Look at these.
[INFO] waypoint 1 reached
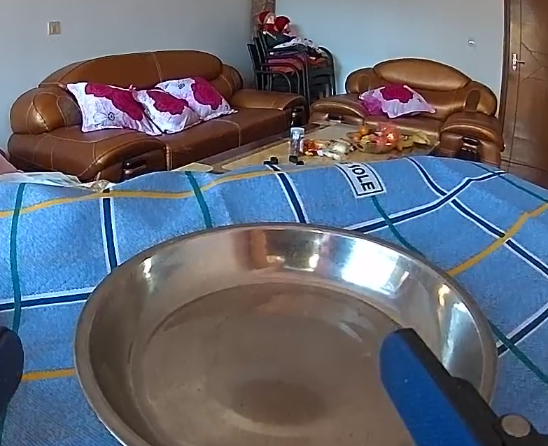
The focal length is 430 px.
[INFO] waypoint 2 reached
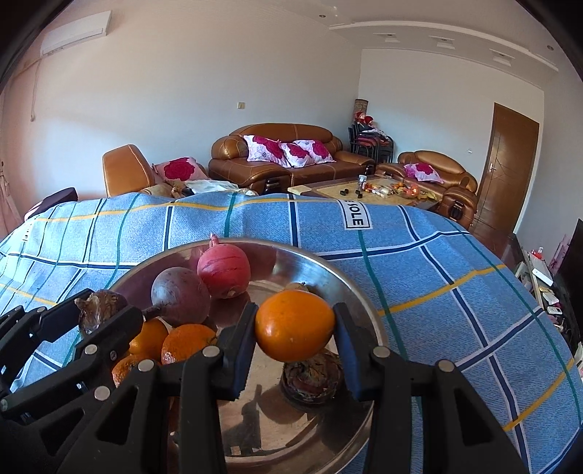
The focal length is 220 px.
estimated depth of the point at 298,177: 2163 mm.
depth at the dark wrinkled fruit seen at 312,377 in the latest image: 126 mm.
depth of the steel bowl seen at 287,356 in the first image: 259 mm.
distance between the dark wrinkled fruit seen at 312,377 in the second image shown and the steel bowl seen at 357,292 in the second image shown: 83 mm.
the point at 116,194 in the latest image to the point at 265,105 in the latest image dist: 2365 mm.
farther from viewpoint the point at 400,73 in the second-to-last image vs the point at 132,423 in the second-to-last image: The point at 400,73 in the second-to-last image.
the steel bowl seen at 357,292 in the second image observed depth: 180 mm.
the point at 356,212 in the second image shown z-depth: 270 mm.
